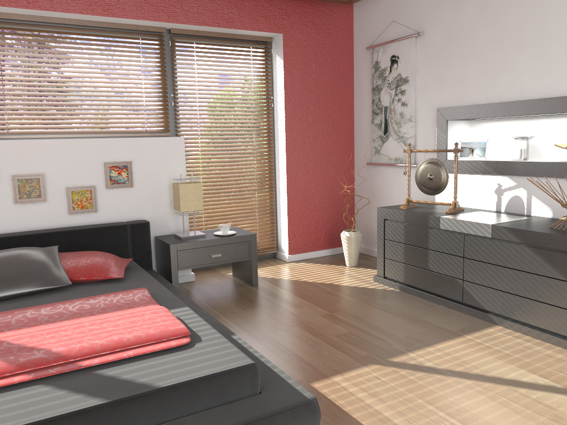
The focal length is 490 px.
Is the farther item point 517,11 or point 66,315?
point 517,11

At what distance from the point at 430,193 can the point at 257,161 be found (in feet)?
5.56

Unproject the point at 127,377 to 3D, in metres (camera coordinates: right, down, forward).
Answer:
(-0.56, 0.59, 1.77)

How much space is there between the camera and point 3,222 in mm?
3400

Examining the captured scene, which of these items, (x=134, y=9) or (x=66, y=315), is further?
(x=134, y=9)

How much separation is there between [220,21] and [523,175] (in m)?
2.66

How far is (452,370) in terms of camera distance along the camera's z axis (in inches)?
95.0

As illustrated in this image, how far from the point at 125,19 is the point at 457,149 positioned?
2672mm

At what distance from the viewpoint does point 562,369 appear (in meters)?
2.39

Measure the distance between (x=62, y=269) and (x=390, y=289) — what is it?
2.31 metres

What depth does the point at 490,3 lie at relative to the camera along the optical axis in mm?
3467

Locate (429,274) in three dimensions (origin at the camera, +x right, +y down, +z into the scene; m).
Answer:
(1.03, 0.43, 3.45)

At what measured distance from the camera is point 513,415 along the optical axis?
2.01 metres

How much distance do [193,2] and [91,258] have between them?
224cm

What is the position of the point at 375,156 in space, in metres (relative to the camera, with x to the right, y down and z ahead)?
(0.87, -0.53, 4.66)

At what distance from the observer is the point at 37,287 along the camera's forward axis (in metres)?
2.78

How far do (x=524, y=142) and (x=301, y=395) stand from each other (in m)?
2.73

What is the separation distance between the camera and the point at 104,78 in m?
3.87

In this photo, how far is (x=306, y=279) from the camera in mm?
4091

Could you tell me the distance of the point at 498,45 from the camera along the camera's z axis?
3445 millimetres

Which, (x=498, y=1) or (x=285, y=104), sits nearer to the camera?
(x=498, y=1)

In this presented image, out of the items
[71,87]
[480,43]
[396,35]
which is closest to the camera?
[480,43]

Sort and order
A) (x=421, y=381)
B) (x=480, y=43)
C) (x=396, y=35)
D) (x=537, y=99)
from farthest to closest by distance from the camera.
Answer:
1. (x=396, y=35)
2. (x=480, y=43)
3. (x=537, y=99)
4. (x=421, y=381)
